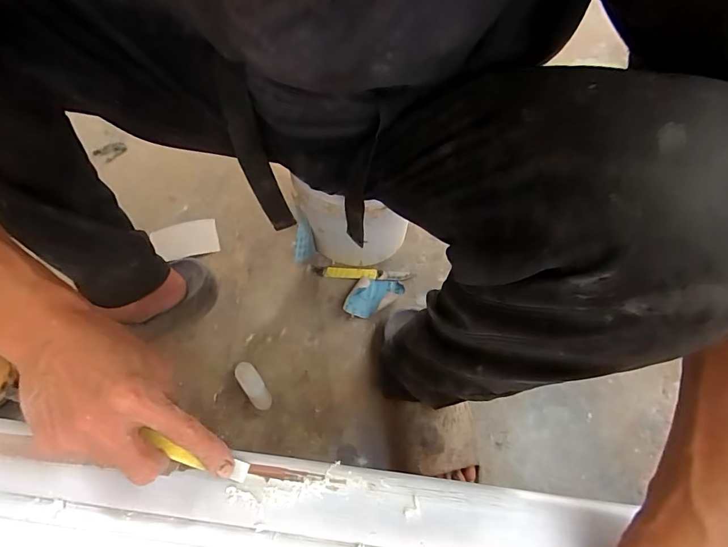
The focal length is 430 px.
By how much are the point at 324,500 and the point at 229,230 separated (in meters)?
0.53

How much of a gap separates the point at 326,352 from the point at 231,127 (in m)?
0.34

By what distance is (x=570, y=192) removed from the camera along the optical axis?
17.6 cm

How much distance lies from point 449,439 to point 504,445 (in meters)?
0.10

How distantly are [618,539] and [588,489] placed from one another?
275 mm

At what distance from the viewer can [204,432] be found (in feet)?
1.01

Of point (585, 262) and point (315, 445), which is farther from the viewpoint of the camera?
point (315, 445)

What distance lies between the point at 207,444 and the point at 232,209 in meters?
0.53

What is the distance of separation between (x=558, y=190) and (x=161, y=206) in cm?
75.9

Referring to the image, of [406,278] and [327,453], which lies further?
[406,278]

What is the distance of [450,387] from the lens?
0.39 metres

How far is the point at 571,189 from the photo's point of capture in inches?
6.90

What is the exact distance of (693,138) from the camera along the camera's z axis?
0.15 m

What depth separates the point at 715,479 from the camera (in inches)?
9.00

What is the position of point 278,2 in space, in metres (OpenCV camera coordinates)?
(-0.047, -0.150, 0.237)

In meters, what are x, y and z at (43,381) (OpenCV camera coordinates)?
(-0.212, 0.071, 0.282)

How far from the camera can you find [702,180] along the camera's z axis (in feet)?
0.49

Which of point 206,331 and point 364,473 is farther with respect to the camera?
point 206,331

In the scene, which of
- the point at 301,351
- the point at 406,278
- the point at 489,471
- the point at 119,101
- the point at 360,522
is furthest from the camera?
the point at 406,278

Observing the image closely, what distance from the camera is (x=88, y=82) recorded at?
37.9cm

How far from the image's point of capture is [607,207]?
0.16m

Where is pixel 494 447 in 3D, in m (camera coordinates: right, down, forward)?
(0.169, 0.225, 0.551)

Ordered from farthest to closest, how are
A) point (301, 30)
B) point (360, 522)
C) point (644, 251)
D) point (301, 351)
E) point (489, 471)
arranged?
point (301, 351), point (489, 471), point (360, 522), point (301, 30), point (644, 251)
